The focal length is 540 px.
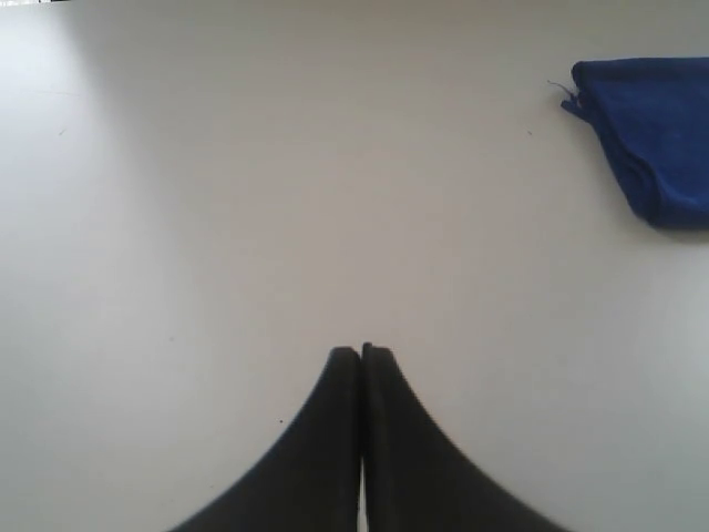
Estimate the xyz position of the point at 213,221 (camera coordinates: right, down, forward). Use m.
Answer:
(-0.081, -0.012, 0.318)

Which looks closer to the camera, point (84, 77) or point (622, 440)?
point (622, 440)

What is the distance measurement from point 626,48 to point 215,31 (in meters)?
0.360

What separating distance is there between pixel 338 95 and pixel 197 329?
0.227 m

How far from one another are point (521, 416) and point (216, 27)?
0.452m

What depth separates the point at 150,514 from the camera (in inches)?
7.84

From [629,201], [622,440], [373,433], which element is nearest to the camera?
[373,433]

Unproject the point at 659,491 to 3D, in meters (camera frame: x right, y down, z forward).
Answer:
(0.111, 0.090, 0.199)

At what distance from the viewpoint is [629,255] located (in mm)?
285

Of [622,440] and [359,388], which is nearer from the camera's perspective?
[359,388]

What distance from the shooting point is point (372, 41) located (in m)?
0.484

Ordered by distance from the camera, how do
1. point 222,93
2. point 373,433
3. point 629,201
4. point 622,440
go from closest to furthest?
point 373,433 < point 622,440 < point 629,201 < point 222,93

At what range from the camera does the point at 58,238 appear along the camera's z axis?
12.27 inches

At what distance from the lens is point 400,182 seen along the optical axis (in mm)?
337

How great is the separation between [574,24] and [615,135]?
0.652 ft

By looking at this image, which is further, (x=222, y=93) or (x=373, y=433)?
(x=222, y=93)

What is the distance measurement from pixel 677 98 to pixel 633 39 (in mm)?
121

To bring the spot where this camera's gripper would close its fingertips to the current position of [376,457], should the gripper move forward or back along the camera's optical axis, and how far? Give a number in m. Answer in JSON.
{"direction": "back", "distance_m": 0.041}

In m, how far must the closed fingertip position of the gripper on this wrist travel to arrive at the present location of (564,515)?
0.122

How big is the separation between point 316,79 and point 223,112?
0.266ft

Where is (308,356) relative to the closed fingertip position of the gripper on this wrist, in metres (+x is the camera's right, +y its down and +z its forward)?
(-0.022, 0.020, 0.127)

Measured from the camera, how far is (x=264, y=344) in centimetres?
25.3

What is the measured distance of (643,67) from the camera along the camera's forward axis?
384 mm

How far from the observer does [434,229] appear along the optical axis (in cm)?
30.5

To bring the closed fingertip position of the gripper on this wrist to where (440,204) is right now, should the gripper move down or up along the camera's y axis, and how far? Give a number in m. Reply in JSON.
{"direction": "up", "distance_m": 0.054}

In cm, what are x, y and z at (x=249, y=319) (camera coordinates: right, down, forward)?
(-5.0, 3.8, 26.3)

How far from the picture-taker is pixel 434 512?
62 millimetres
